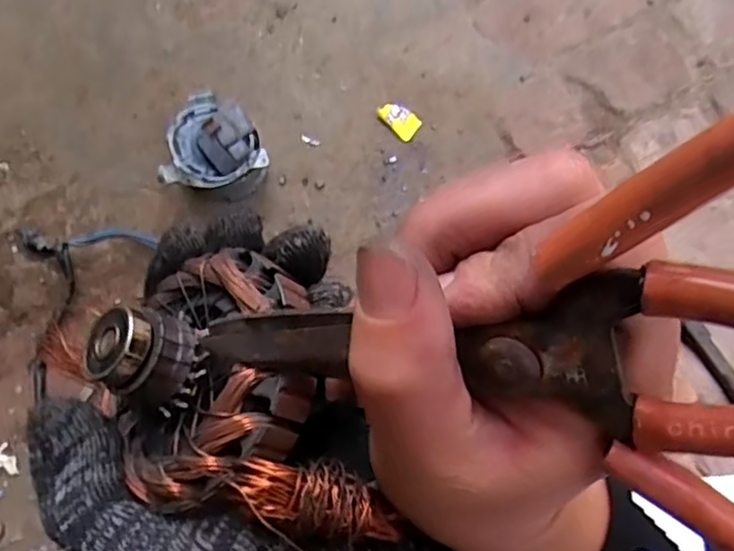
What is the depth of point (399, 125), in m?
0.845
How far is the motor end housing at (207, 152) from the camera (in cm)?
80.9
